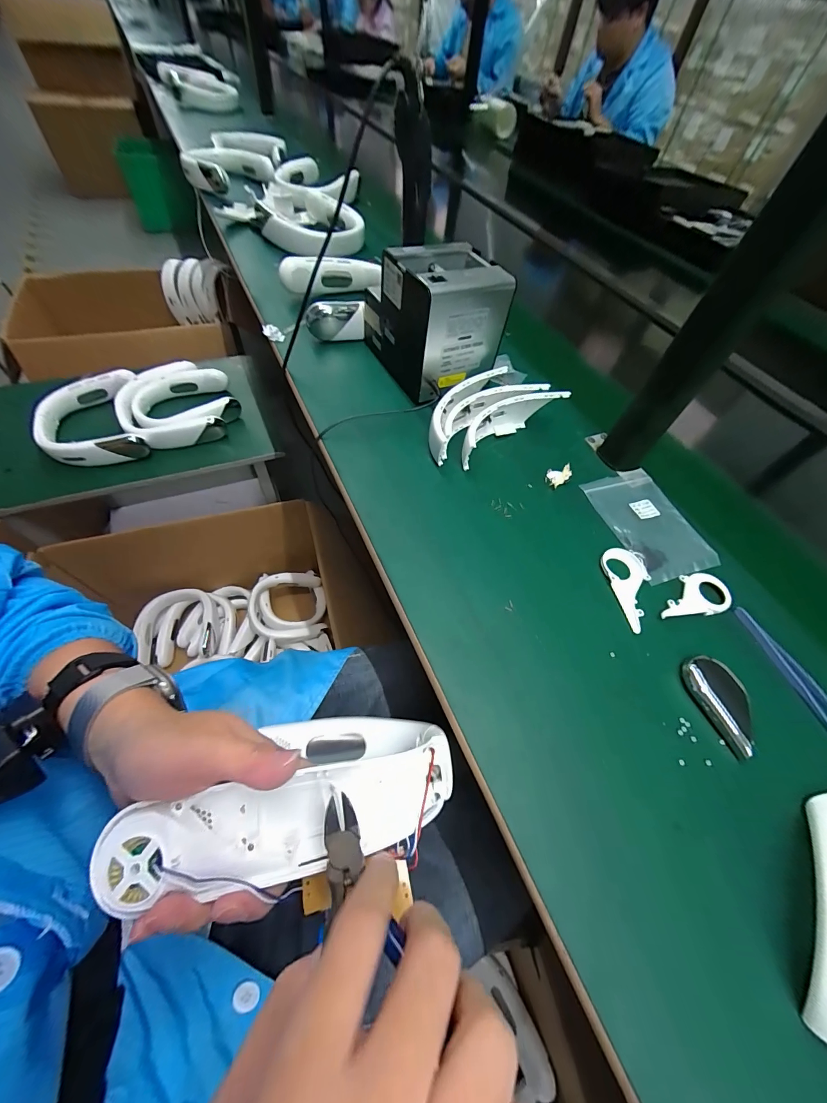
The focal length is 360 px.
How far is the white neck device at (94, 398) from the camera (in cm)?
76.9
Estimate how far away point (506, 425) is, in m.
0.458
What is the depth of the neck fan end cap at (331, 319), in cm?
58.1
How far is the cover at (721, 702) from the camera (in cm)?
32.3
